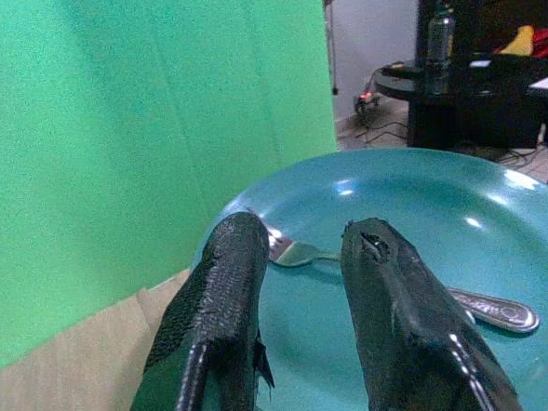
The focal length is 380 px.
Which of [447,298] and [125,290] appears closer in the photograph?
[447,298]

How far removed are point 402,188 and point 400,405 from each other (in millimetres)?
242

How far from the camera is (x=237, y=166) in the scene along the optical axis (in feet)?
1.203

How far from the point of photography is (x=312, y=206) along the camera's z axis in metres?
0.305

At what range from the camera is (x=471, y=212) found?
0.259 m

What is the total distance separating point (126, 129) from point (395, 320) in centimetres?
28.4

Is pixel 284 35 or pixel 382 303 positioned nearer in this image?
pixel 382 303

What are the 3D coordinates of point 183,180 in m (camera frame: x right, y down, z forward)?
(-0.081, -0.022, 0.341)

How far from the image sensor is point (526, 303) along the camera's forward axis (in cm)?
20.1

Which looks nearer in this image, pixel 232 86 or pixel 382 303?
pixel 382 303

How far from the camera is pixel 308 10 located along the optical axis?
35.1 centimetres

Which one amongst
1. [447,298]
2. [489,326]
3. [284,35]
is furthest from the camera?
[284,35]

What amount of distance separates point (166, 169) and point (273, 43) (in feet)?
0.487

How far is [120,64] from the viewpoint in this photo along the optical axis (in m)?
0.281

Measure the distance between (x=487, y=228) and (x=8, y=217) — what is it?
0.332 meters

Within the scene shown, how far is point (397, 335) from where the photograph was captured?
0.210 ft

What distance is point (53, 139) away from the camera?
0.275 metres

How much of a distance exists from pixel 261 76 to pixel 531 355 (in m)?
0.285

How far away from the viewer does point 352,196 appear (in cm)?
30.5

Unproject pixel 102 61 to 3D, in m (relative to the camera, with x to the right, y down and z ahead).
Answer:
(-0.124, -0.104, 0.275)

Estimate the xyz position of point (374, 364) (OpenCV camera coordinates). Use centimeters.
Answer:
(2.0, 3.1, 7.5)

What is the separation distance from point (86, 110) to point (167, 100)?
0.062 meters

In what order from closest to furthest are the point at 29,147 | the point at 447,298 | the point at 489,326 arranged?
1. the point at 447,298
2. the point at 489,326
3. the point at 29,147
